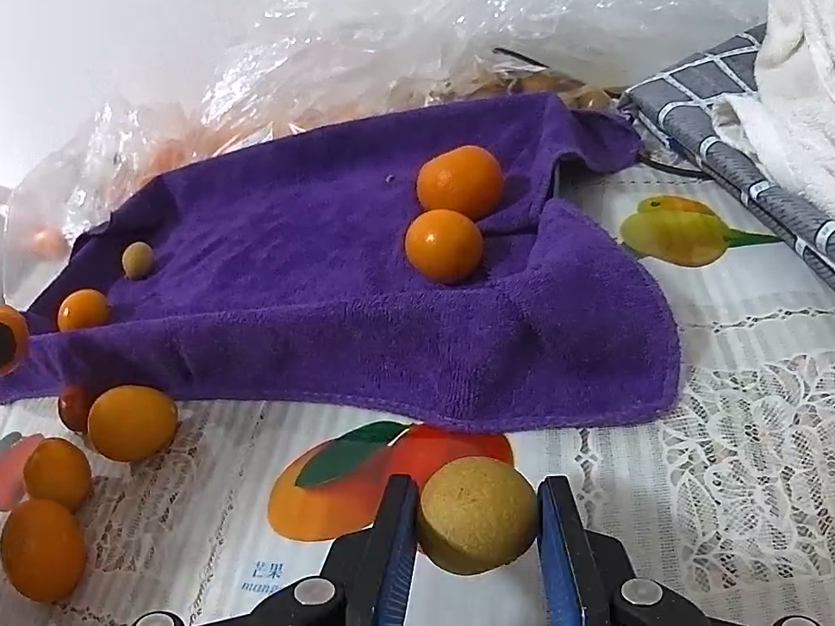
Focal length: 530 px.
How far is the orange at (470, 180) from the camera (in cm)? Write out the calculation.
Real span ≈ 4.1 cm
Opposite edges: (420, 170), (503, 188)
Span in the image = √((503 - 420)² + (188 - 170)²) = 85 px
Distance from the camera = focal length × real span / span in the image = 530 × 4.1 / 85 = 25.6 cm
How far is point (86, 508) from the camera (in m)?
0.178
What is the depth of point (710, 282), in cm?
20.2
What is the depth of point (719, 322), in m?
0.185
